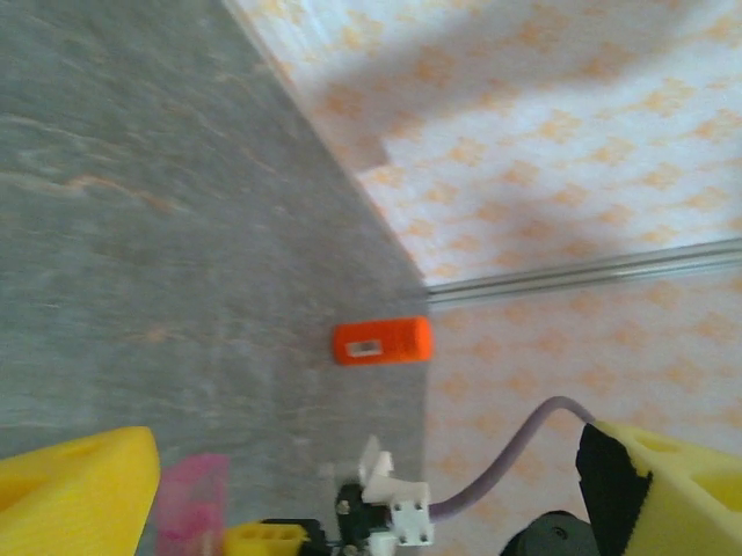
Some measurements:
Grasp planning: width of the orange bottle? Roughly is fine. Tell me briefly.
Maybe 5 cm.
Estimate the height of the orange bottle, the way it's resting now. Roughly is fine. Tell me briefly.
It's 11 cm tall.
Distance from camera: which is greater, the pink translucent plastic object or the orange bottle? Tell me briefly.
Looks like the orange bottle.
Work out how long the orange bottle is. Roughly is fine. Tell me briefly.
My estimate is 12 cm.
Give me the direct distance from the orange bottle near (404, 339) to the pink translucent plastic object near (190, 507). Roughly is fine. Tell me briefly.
Looks like 31 cm.
